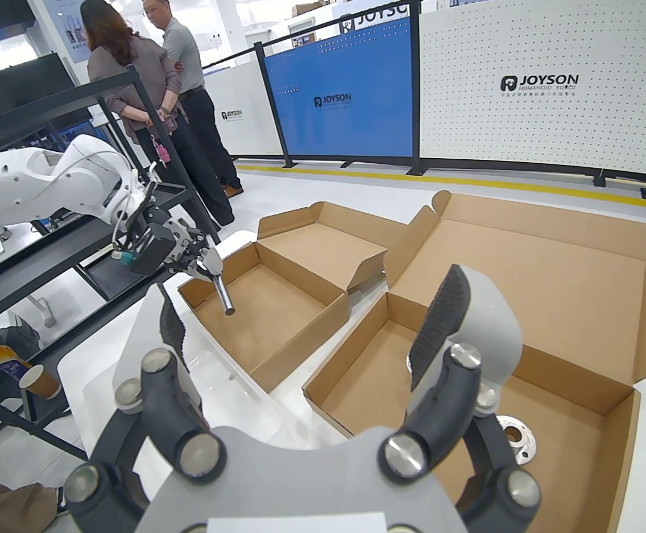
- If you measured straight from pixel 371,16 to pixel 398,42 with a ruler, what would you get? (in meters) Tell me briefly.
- ~0.4 m
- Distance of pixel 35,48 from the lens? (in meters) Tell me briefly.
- It's roughly 2.1 m from the lens.
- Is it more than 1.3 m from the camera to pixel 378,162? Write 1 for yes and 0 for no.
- 1
